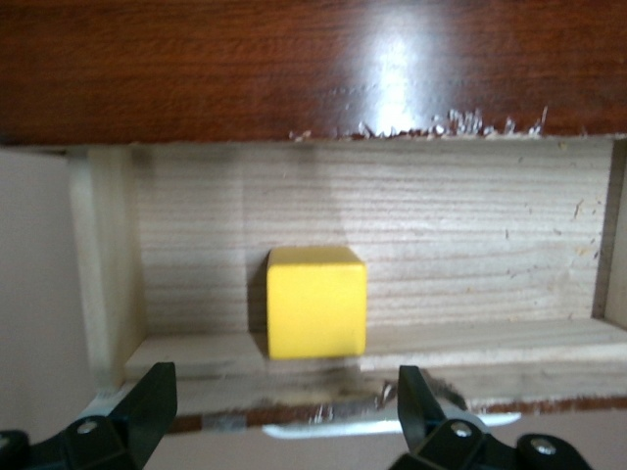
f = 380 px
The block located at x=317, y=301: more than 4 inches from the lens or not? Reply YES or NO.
YES

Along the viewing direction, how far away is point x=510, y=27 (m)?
about 0.136 meters

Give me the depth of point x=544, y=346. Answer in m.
about 0.215 meters

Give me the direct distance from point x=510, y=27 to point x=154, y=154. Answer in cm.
about 18.0 centimeters

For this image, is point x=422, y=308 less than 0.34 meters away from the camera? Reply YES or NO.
YES

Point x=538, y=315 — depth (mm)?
about 250 millimeters

